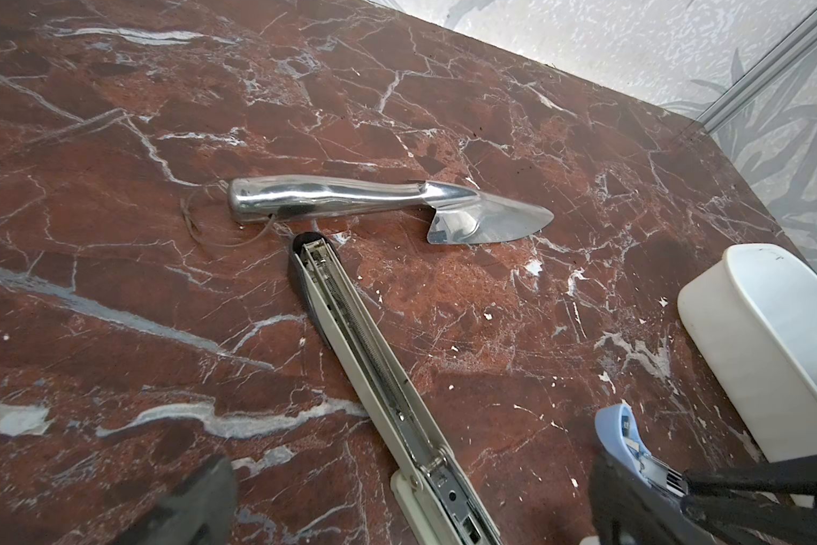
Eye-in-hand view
Would a move to the left bring the gripper in line with the shiny metal trowel at pixel <478, 218>? True or false?
false
What's the forward offset of the shiny metal trowel at pixel <478, 218> from the fingertips along the tool axis? Tell me briefly.
Something like 22.7 centimetres.
